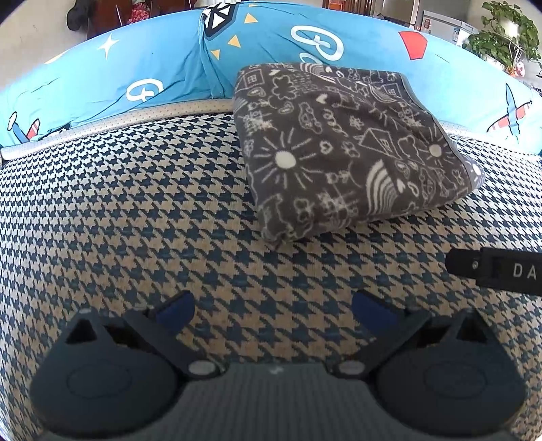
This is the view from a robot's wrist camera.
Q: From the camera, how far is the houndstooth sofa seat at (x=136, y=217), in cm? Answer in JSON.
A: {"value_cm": 23.9}
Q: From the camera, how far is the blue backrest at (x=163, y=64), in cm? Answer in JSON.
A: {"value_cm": 31.6}
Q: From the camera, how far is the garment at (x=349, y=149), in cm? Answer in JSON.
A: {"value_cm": 20.4}
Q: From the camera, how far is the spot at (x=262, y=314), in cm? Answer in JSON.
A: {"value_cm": 18.9}
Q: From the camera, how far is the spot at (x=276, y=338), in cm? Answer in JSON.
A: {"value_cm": 17.8}
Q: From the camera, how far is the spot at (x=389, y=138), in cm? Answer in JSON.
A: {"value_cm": 22.9}
